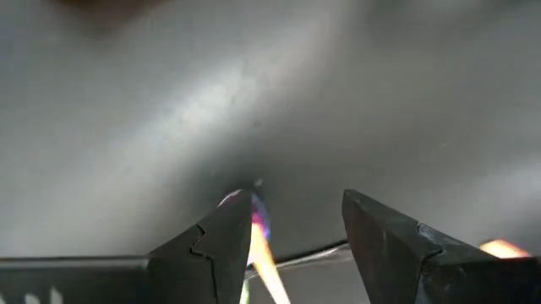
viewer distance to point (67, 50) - 7.7 inches.
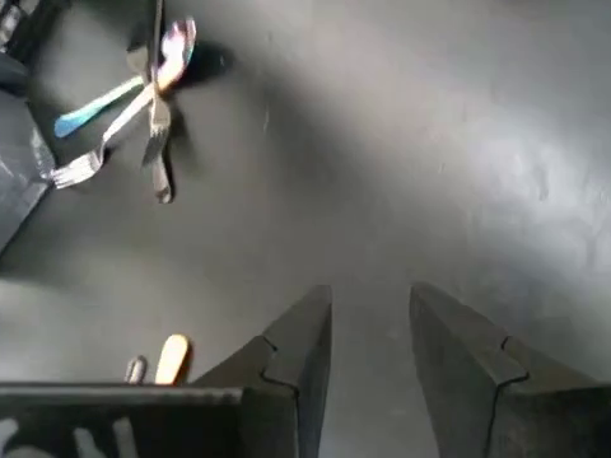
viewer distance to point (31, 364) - 16.3 inches.
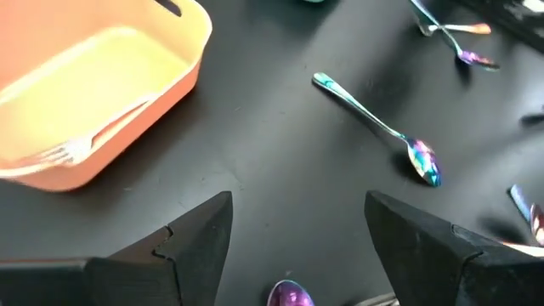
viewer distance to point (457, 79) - 16.6 inches.
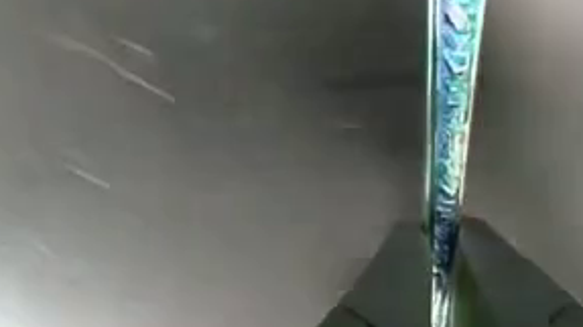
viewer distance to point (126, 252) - 6.0 inches.
